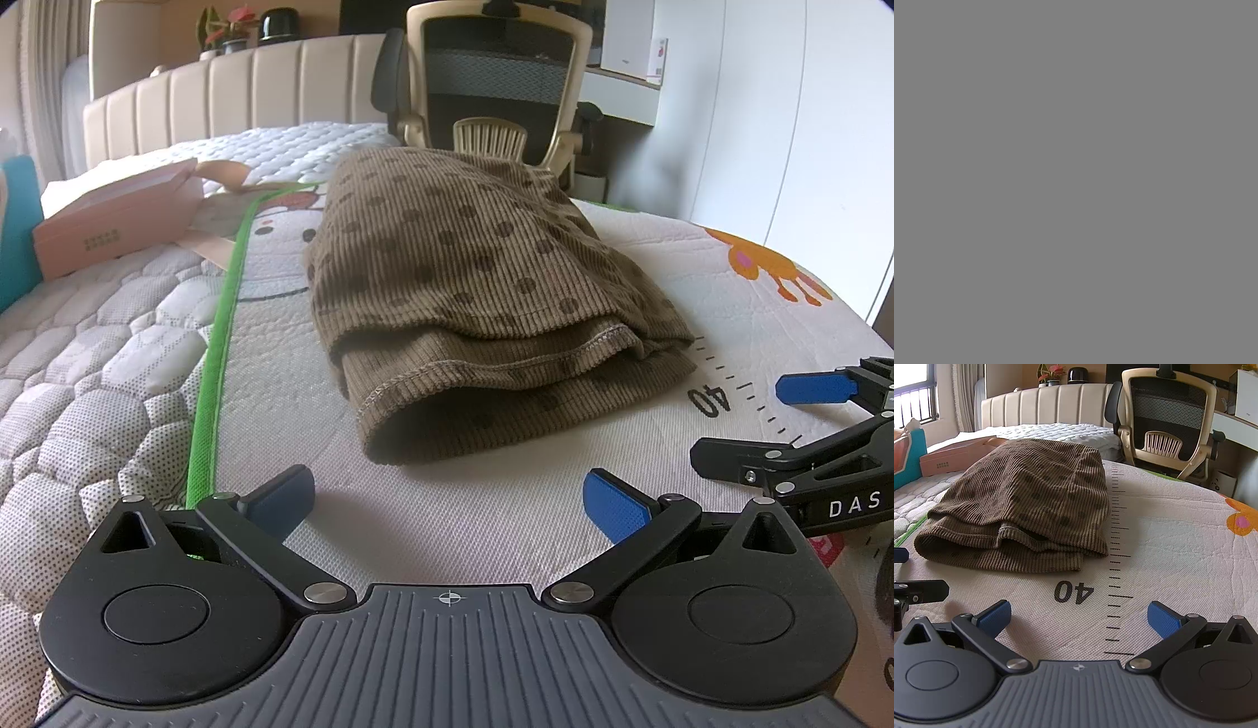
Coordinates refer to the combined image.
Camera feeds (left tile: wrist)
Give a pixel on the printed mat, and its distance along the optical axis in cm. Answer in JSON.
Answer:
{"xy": [448, 505], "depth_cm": 14.8}

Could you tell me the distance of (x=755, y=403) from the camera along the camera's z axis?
0.667ft

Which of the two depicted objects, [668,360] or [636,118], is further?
[636,118]

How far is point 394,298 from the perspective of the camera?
18.8cm

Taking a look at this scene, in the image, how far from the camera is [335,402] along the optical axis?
0.596 feet

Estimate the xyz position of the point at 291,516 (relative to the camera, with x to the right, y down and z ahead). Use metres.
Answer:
(-0.051, 0.044, 0.120)

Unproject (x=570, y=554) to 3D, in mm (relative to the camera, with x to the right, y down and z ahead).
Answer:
(41, 62, 133)

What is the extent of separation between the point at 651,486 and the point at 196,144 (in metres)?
1.55

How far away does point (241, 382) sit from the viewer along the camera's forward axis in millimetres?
187

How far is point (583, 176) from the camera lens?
1.76 meters

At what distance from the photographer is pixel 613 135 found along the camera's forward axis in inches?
65.77

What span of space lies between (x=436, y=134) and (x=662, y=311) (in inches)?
39.88

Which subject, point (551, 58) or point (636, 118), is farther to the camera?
point (636, 118)

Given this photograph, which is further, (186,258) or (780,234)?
(780,234)

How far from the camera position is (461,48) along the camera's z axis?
833 mm

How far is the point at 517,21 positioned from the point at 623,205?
43.76 inches

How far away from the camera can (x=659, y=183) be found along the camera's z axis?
52.08 inches

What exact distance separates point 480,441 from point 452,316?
53mm
